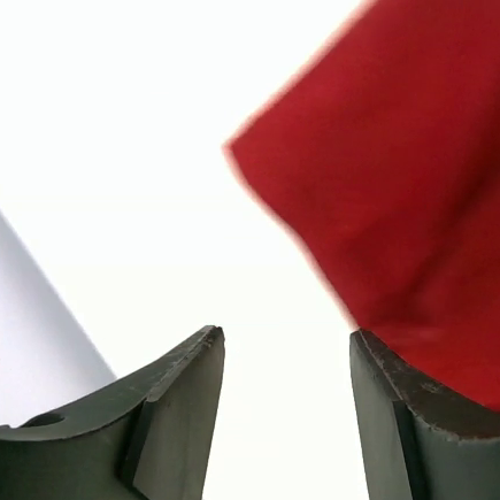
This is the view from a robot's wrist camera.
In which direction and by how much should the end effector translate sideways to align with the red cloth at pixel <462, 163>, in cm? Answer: 6.4 centimetres right.
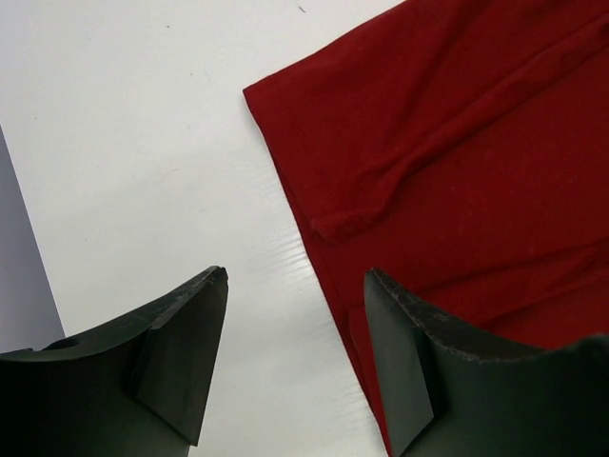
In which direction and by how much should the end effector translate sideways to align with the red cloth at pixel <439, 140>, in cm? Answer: 8.4 centimetres right.
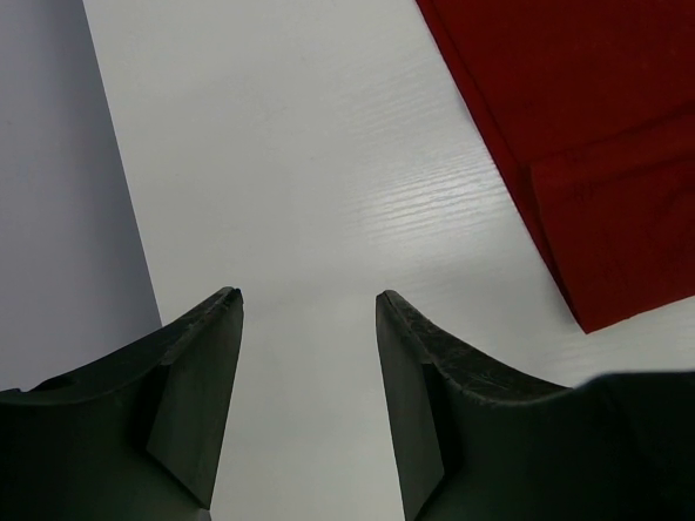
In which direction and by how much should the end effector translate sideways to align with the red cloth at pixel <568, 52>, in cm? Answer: 13.2 centimetres right.
